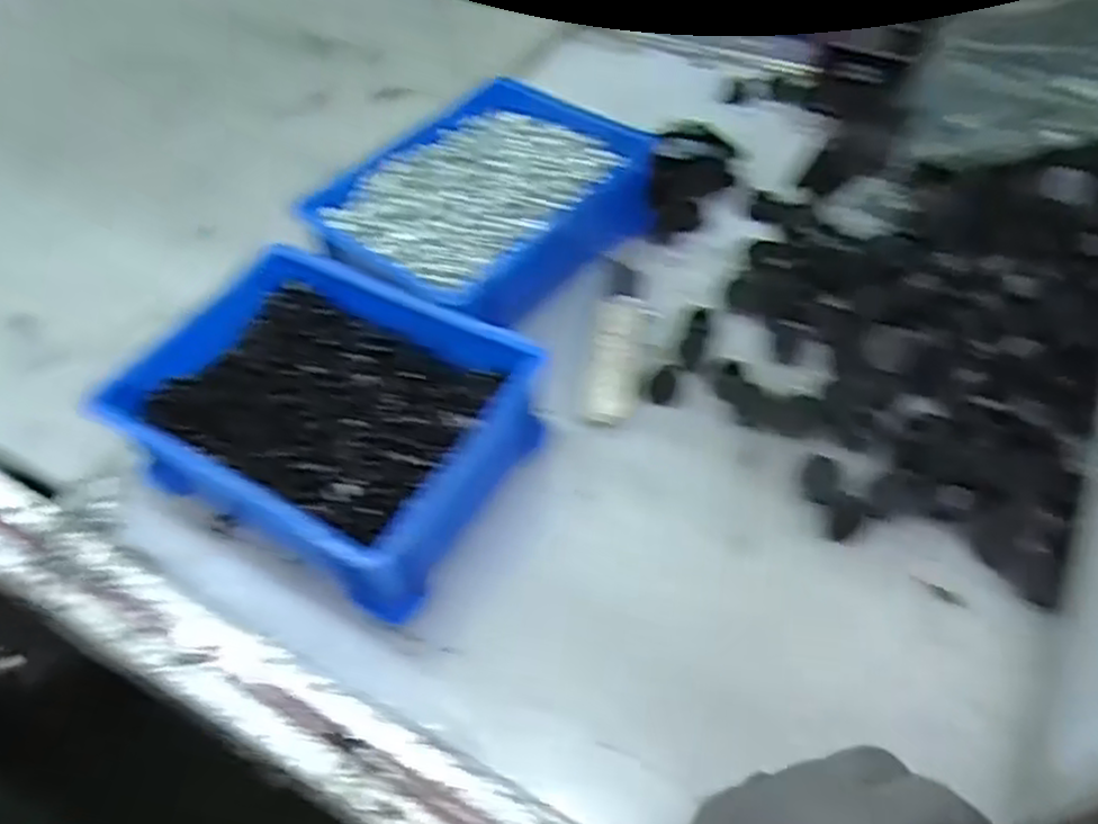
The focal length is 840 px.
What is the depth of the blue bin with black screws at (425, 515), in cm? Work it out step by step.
Endpoints: (95, 393), (426, 594)
True span ~ 20.4 cm
Apparent span = sqrt((426 - 95)**2 + (594 - 393)**2) = 387 px
Distance = focal length * true span / apparent span = 840 * 20.4 / 387 = 44.3 cm
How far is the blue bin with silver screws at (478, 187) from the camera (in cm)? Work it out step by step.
Endpoints: (301, 212), (653, 140)
True span ~ 23.3 cm
Apparent span = sqrt((653 - 301)**2 + (212 - 140)**2) = 359 px
Distance = focal length * true span / apparent span = 840 * 23.3 / 359 = 54.5 cm
